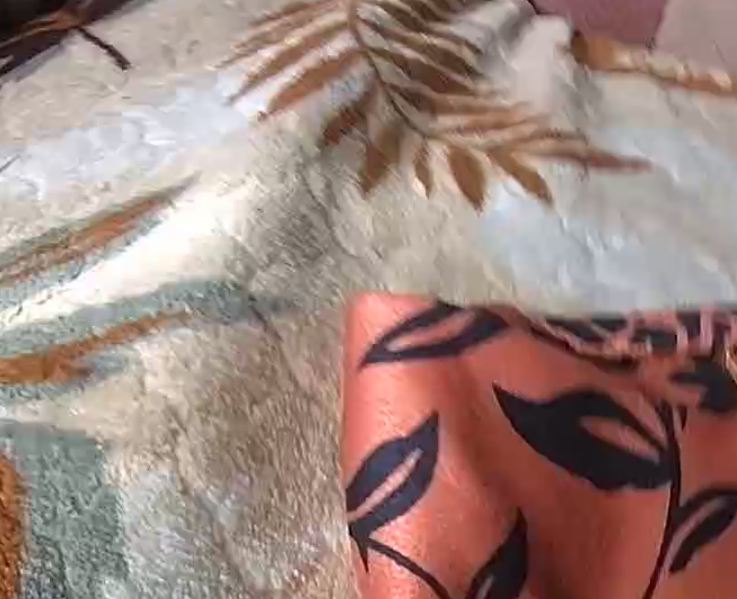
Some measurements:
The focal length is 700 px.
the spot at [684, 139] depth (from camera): 28.2 centimetres
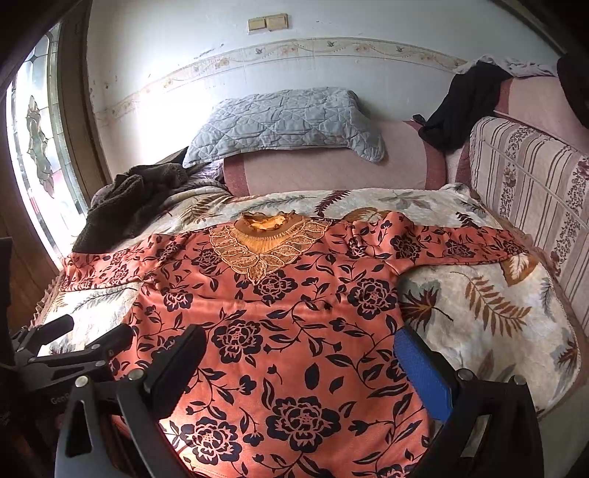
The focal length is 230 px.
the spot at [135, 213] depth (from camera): 59.2 centimetres
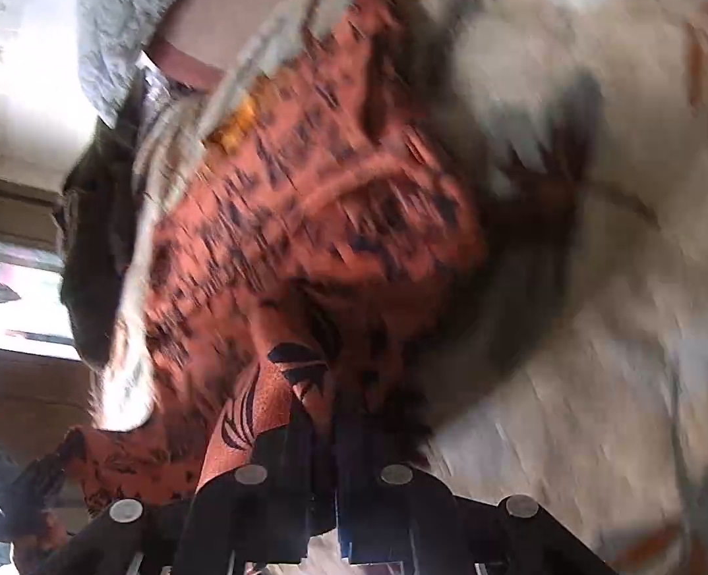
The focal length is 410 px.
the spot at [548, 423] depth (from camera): 14.7 centimetres
